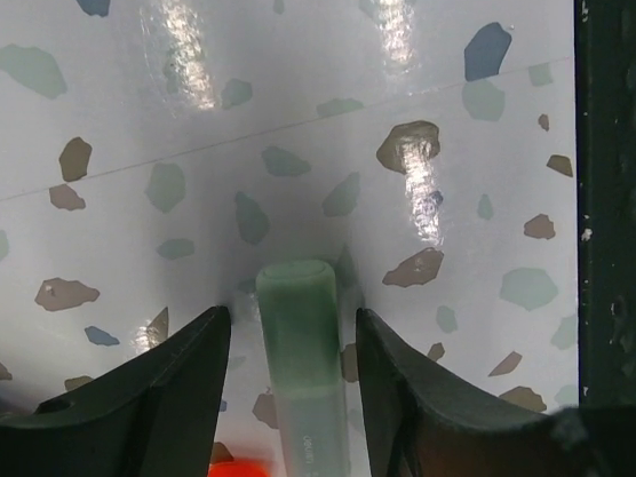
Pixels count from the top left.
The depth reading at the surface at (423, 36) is 12 centimetres.
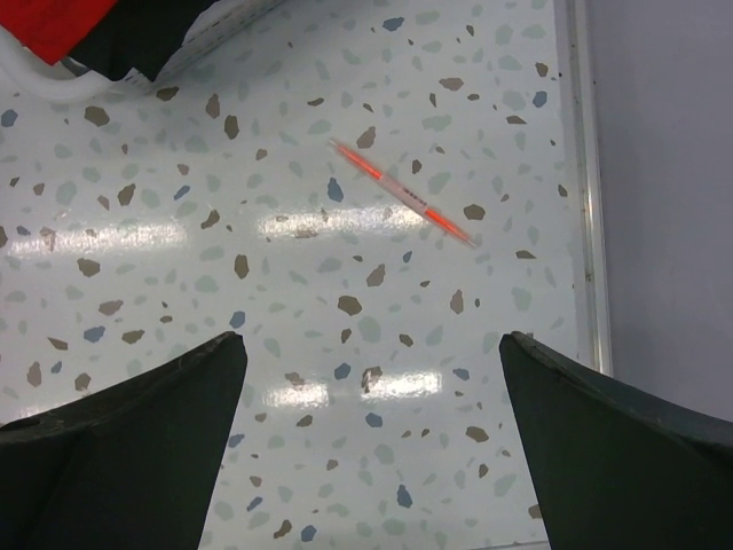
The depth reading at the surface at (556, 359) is 11 centimetres.
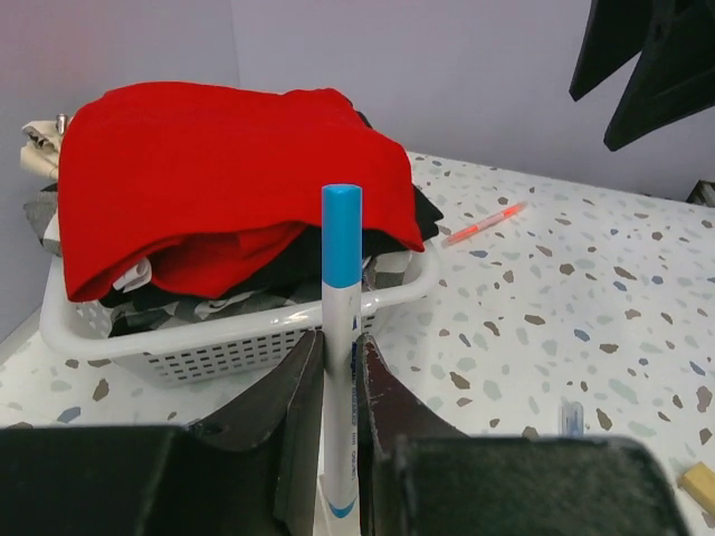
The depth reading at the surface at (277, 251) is 27 centimetres.
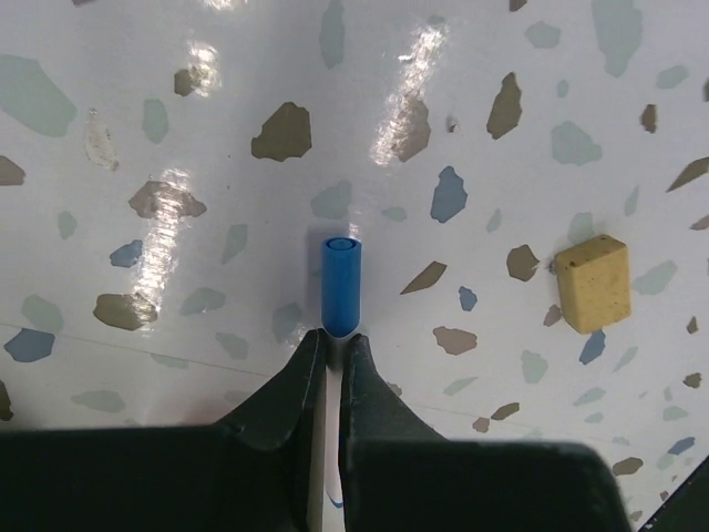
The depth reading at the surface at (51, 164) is 12 centimetres.
